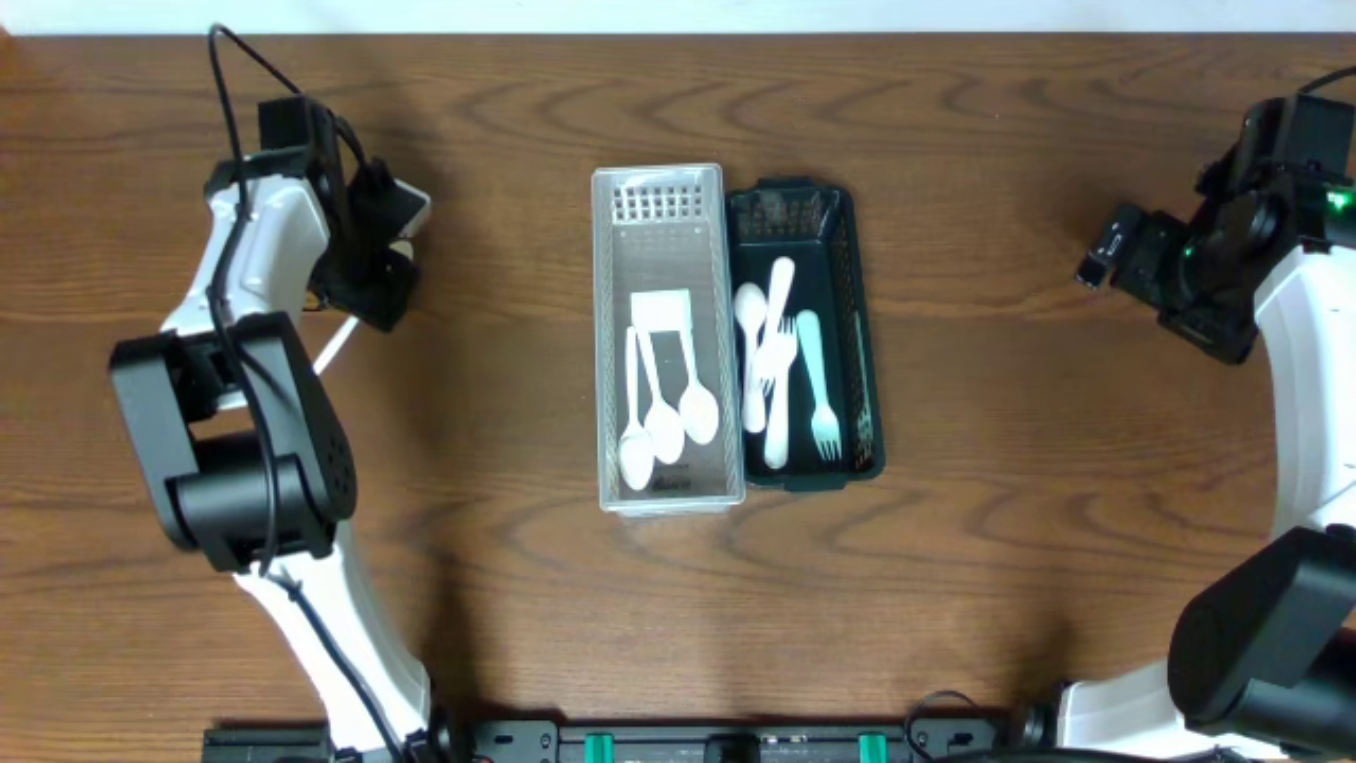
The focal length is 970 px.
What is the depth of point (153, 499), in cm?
51.6
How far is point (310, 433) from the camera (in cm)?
52.0
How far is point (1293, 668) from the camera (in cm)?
43.8
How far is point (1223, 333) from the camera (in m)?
0.707
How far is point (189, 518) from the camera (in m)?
0.521
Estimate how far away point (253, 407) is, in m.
0.512
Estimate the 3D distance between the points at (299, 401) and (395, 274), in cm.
36.0
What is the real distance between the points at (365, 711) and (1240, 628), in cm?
51.5
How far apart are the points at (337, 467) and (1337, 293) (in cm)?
54.8
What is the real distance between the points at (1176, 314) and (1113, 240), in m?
0.072
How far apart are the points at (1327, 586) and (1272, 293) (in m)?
0.187
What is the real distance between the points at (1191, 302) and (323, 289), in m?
0.693
